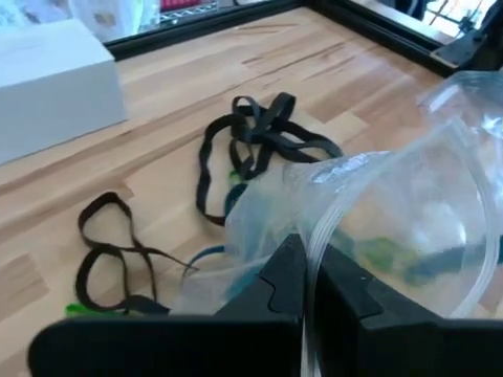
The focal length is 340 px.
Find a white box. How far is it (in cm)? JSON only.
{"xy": [22, 89], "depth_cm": 31.8}
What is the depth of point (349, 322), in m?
0.060
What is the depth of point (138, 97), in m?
0.450
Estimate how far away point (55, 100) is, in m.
0.340
